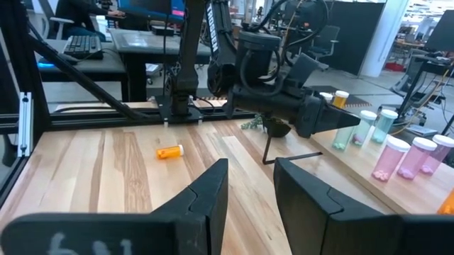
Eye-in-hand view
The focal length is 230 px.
Prompt: Relative to the gripper, how far over to the left or right is the white cap @ (421, 142)?
[A] left: 26.3 centimeters
[B] right: 26.3 centimeters
Response: [B]

Prompt: Would moving the gripper 50 centimeters in its pointing direction leave it still before the white cap @ (421, 142)?
[A] Yes
[B] No
Response: [B]

